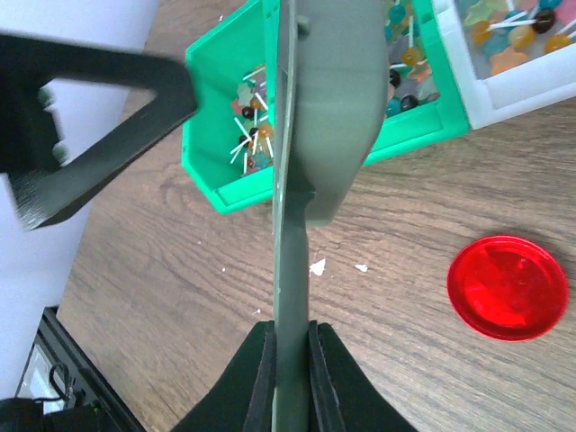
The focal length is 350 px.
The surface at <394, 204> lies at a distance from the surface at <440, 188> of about 4 centimeters.
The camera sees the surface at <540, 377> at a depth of 21 centimeters.
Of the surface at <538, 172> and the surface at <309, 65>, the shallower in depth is the surface at <309, 65>.
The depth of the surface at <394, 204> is 28 centimeters.
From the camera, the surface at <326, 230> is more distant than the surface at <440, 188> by 5 centimeters.
